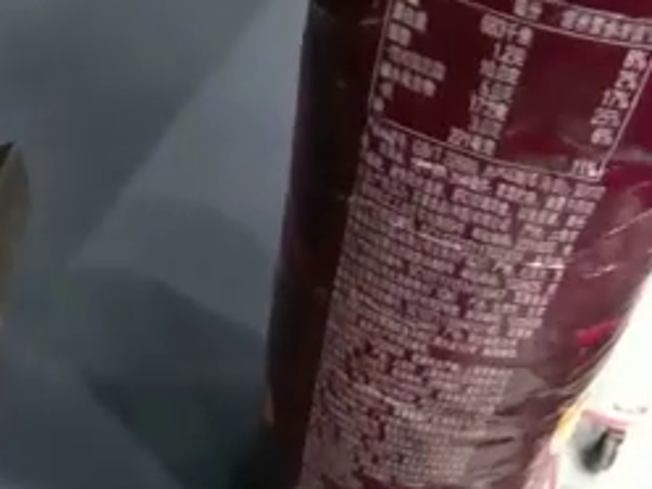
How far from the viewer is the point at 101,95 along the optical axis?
0.331 m

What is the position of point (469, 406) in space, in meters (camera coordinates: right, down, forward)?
(0.024, 0.027, 0.147)

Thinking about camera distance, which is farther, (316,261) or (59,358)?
(59,358)

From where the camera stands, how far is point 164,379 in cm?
25.0

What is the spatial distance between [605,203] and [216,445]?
0.151 m

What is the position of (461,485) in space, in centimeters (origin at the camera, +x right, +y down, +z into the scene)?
(2.5, 4.5, 16.3)

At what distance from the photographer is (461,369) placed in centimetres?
14.1

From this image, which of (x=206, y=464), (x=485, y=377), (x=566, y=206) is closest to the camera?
(x=566, y=206)

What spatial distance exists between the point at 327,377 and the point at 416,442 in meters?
0.020

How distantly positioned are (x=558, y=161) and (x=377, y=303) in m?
0.038

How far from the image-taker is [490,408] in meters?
0.147

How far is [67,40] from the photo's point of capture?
13.89 inches

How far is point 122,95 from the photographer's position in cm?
33.3

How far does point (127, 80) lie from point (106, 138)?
3.6 centimetres

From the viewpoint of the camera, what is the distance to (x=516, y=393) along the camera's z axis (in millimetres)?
144

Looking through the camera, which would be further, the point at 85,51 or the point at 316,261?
the point at 85,51

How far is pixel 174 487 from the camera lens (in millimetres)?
229

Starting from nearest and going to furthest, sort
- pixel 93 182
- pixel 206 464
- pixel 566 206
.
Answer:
1. pixel 566 206
2. pixel 206 464
3. pixel 93 182

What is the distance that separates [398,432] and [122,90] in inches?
8.77

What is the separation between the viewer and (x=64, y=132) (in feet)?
1.030

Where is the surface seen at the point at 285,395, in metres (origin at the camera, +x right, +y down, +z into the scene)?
(-0.008, 0.029, 0.168)

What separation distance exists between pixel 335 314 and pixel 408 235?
2.4 cm
